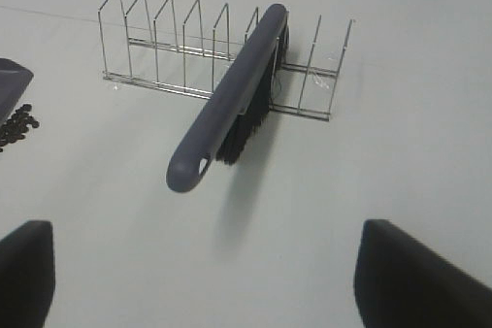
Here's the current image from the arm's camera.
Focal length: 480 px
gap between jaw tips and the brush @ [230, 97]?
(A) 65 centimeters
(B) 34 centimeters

B

